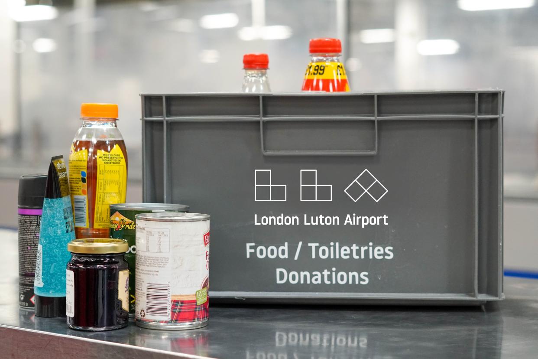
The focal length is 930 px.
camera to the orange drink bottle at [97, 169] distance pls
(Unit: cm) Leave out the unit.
103.3
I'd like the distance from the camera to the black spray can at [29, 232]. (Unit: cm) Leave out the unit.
104.3
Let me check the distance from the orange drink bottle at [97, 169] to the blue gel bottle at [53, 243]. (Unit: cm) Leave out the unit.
9.5
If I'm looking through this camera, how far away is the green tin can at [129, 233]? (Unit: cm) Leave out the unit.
99.4
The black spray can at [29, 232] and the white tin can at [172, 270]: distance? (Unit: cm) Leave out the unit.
19.8
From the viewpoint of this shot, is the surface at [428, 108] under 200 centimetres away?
Yes.
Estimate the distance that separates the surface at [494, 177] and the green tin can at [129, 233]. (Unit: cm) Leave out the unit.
40.8
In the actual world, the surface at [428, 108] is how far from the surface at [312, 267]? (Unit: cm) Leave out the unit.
22.4
